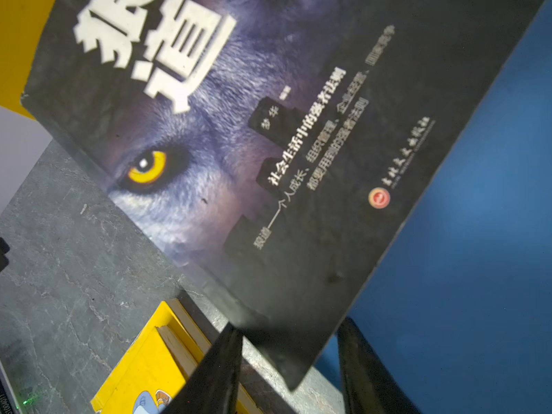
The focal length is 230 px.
more remote of the spot at [466, 85] and the spot at [217, 173]:
spot at [217, 173]
range the spot at [213, 140] to the spot at [217, 173] (cm):
1.3
deeper object, the spot at [177, 136] vs the spot at [123, 324]:
spot at [123, 324]
lens-to-spot at [213, 140] distance (cm):
9.6
measured distance the spot at [466, 85] to the spot at [336, 122] (cm):
4.0
distance camera to the spot at [336, 122] (cm):
8.0
